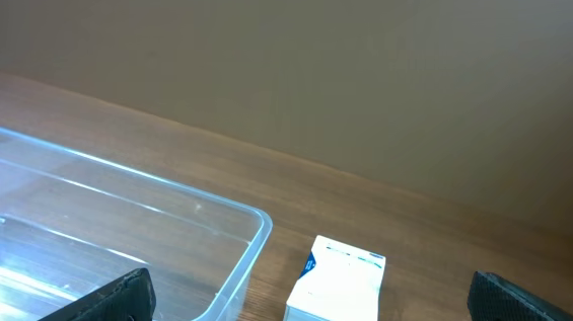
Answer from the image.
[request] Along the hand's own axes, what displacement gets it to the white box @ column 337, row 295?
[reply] right: 1.4 centimetres; down: 15.8 centimetres; forward: 14.9 centimetres
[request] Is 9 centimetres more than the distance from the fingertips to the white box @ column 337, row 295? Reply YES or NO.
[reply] NO
